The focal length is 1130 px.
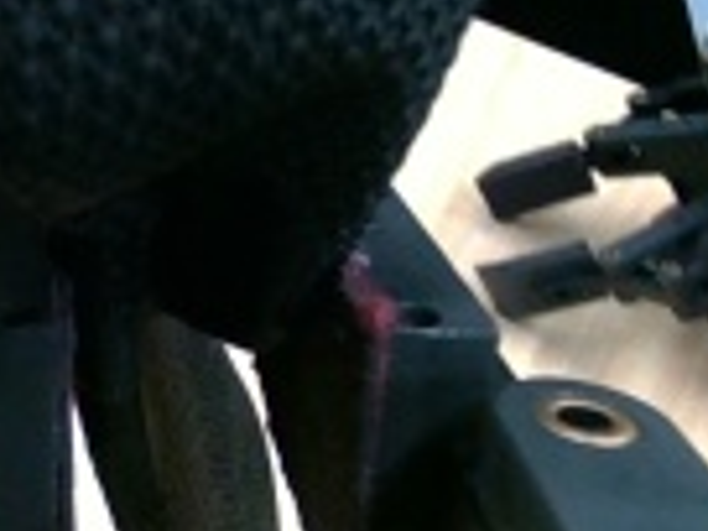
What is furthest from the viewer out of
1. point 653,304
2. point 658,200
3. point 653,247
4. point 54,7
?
point 658,200

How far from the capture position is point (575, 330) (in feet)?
1.479

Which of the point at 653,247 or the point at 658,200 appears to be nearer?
the point at 653,247

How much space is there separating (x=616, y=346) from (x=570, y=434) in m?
0.382

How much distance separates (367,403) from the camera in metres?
0.081

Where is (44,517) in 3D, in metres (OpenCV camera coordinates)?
(-0.021, 0.017, 0.075)

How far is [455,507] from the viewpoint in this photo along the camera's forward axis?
84 millimetres

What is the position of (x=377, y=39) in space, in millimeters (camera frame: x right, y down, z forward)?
(1, -13, 67)

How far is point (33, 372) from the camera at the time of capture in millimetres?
77

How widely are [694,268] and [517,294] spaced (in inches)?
2.28

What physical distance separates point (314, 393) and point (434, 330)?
0.046 feet

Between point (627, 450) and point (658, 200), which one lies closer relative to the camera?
point (627, 450)

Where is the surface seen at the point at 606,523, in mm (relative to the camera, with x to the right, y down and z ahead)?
(13, 14, 69)

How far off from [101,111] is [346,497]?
3.7 cm

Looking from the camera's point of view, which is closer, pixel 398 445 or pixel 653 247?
pixel 398 445

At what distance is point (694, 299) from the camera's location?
0.431 meters

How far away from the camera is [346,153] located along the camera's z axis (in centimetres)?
7.4

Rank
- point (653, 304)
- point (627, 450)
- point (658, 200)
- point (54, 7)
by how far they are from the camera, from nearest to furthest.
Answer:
1. point (54, 7)
2. point (627, 450)
3. point (653, 304)
4. point (658, 200)

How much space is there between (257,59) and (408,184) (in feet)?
1.397

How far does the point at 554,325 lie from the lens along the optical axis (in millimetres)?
451

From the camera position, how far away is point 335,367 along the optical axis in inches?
3.38

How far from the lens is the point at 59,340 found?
0.258ft
